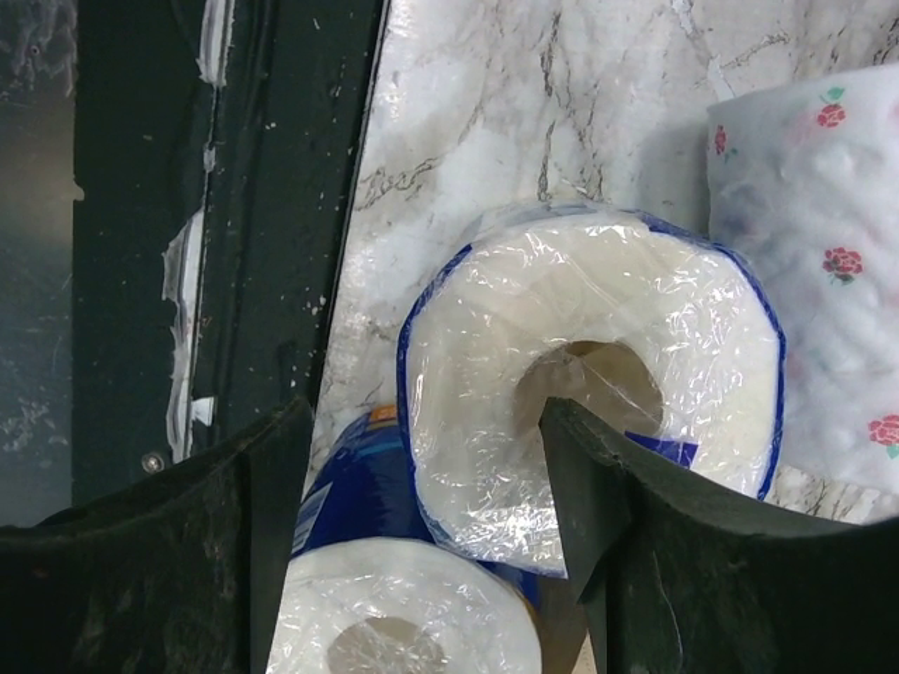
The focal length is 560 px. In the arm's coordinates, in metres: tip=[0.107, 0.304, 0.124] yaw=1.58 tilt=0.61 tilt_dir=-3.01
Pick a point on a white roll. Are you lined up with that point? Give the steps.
White roll: pixel (594, 305)
Going straight down, the gripper lands at: (426, 407)
Error right in the picture ~ 0.041 m
Error up in the picture ~ 0.029 m
Picture right, in the arm's axes = (cos(yaw), sin(yaw)) = (cos(1.58), sin(1.58)) = (-0.009, 1.000)
Picture up, in the arm's axes = (-sin(yaw), cos(yaw)) = (-1.000, -0.009)
Move = error right * picture right + error up * picture up = 0.041 * (-0.009, 1.000) + 0.029 * (-1.000, -0.009) = (-0.029, 0.041) m
Goal = tip + move = (0.107, 0.304) + (-0.029, 0.041) = (0.078, 0.345) m
Distance to move = sqrt((-0.029)**2 + 0.041**2) = 0.050 m
Lined up (within 0.02 m)? 0.050 >= 0.02, so no
